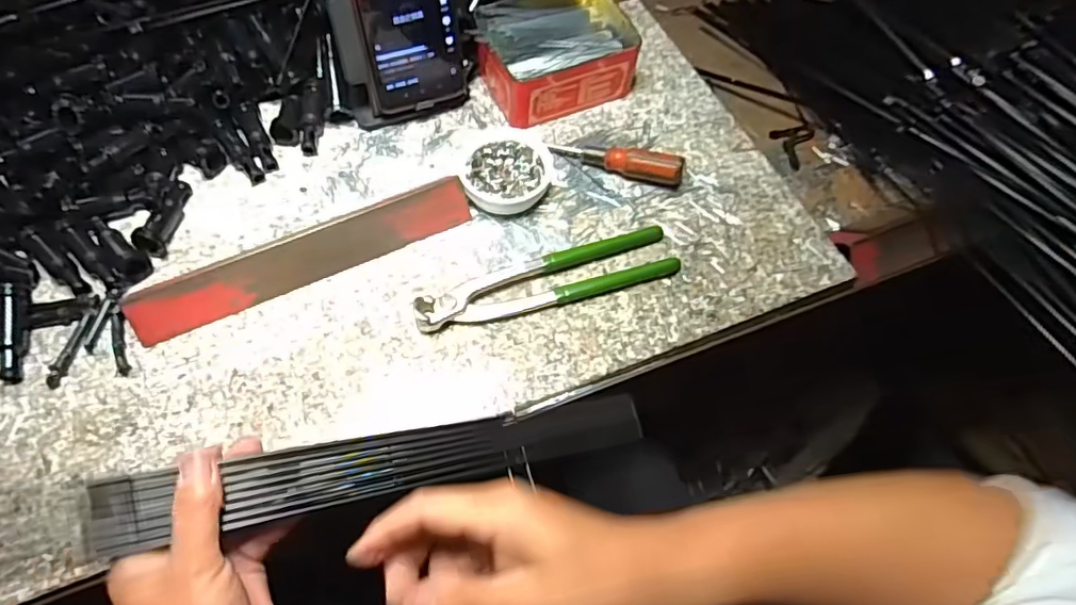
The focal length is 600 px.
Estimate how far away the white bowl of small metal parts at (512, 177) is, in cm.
47.7
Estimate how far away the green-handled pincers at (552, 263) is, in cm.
43.9
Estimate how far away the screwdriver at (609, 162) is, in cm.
48.4
